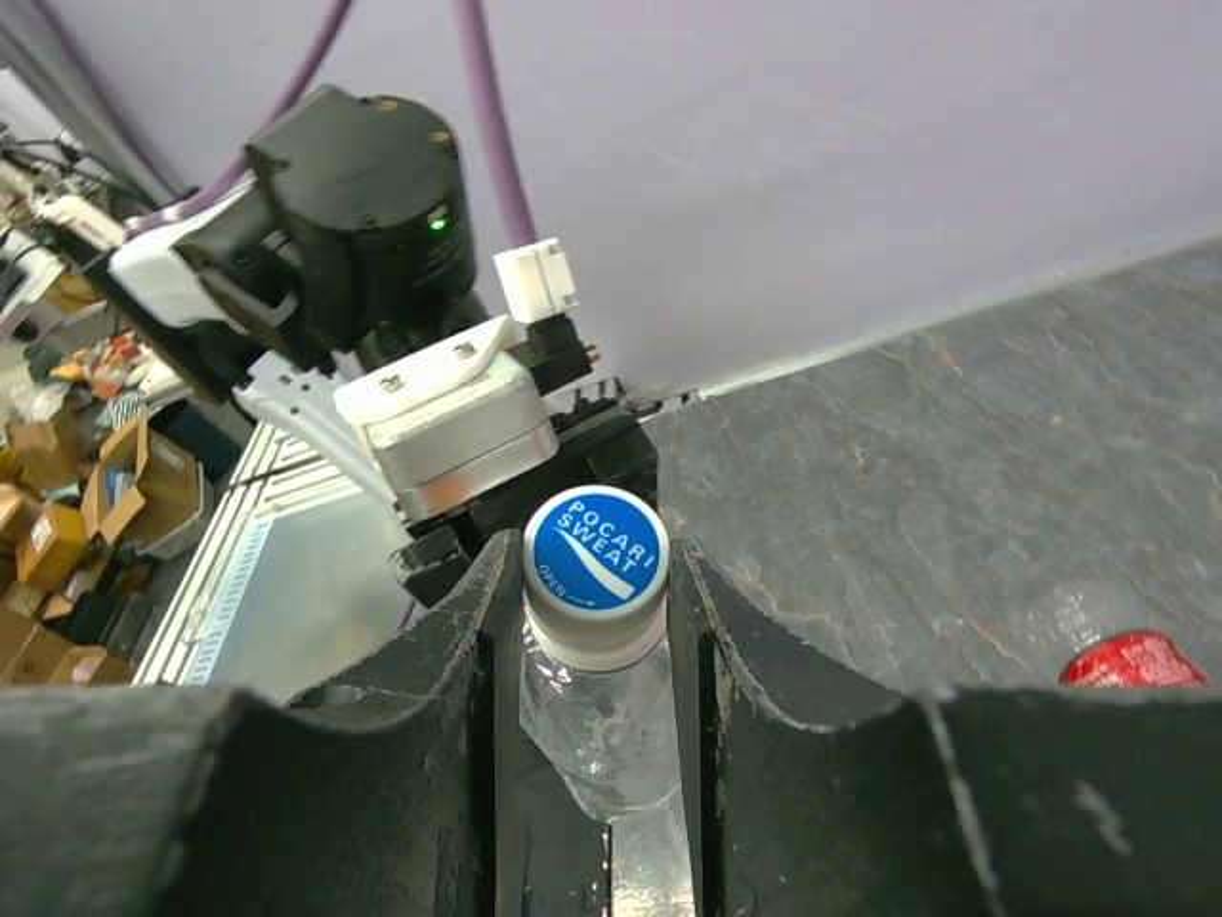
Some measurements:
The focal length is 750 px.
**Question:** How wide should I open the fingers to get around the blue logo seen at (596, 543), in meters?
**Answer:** Around 0.024m, I'd say.

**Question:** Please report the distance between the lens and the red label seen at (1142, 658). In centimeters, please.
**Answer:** The red label seen at (1142, 658) sits about 39.0cm away.

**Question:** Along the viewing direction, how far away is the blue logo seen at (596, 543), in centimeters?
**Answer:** The blue logo seen at (596, 543) sits about 14.5cm away.

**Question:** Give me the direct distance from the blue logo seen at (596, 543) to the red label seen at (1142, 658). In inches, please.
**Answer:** My estimate is 15.2in.

